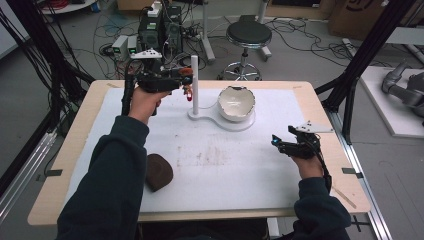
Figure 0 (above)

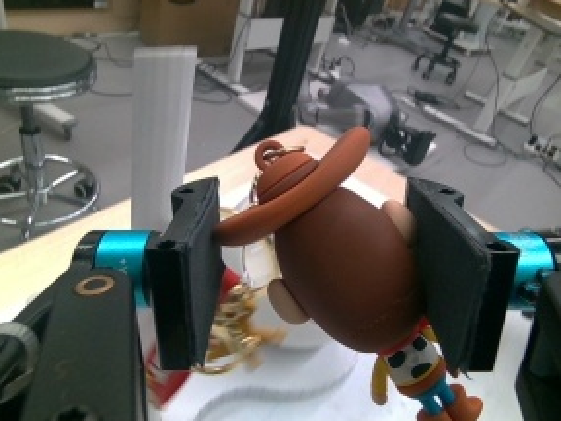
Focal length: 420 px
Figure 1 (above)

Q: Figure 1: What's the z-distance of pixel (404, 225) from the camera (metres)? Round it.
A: 0.1 m
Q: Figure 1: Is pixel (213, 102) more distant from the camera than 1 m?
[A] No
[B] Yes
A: [B] Yes
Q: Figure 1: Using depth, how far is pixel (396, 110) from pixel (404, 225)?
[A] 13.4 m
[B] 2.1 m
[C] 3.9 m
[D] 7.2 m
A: [B] 2.1 m
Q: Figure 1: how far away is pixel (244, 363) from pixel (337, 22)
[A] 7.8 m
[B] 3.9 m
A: [B] 3.9 m
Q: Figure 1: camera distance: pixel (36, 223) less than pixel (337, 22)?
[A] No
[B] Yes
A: [B] Yes
